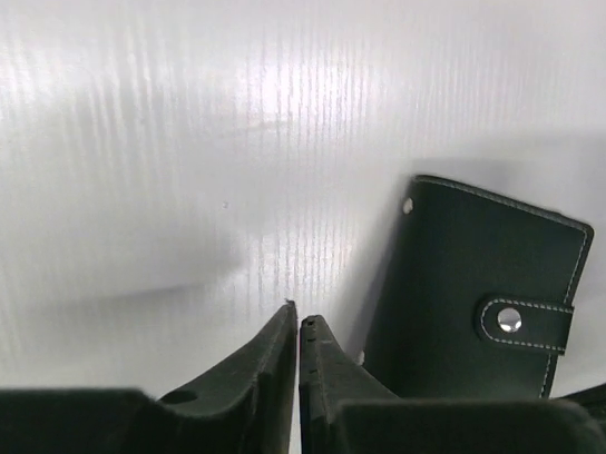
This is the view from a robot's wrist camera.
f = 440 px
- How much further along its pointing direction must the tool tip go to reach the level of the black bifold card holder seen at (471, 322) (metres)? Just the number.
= 0.018
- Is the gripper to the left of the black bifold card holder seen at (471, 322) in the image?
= Yes
